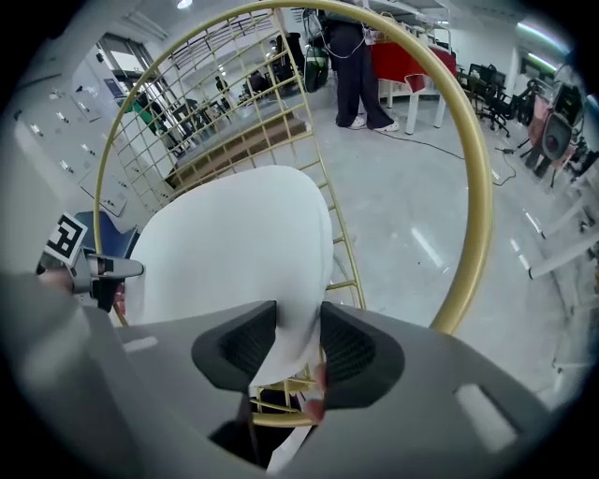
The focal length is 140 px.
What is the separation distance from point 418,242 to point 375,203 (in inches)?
11.35

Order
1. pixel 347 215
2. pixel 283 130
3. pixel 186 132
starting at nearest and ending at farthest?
pixel 347 215 < pixel 283 130 < pixel 186 132

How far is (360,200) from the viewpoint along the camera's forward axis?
71.6 cm

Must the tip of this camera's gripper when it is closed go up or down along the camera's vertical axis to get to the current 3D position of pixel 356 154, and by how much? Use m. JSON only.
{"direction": "up", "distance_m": 0.654}

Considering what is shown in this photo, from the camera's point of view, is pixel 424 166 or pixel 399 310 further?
pixel 424 166

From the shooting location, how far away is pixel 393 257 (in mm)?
532

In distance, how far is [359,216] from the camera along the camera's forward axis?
0.671m

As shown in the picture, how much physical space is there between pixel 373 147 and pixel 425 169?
0.419 metres

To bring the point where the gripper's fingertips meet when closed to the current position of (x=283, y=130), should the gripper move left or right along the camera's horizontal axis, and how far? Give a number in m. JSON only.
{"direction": "left", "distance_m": 0.169}

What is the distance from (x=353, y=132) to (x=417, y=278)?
1299mm

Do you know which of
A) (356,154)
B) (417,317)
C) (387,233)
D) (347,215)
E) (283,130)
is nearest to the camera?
(417,317)

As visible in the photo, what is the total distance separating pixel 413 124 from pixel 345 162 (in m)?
0.781

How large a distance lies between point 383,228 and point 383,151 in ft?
2.270

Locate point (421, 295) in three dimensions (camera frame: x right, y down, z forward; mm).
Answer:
(471, 227, 427)

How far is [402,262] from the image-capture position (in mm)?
510

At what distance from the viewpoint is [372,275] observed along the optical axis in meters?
0.526

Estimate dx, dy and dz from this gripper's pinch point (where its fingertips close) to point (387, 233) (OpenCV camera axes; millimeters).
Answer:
(409, -68, 482)

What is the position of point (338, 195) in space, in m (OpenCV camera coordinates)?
(0.218, -0.238, 0.777)

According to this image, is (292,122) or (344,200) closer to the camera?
(344,200)

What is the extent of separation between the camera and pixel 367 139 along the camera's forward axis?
3.238 feet

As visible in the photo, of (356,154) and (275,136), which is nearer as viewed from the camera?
(356,154)

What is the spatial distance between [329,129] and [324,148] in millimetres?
392

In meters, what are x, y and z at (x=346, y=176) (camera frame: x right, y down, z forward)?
(0.294, -0.381, 0.832)

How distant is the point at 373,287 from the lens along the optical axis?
1.645ft

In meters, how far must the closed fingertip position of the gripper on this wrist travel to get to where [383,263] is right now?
0.558

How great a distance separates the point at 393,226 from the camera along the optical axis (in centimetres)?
59.5

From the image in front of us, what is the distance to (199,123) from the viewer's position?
2.085 metres
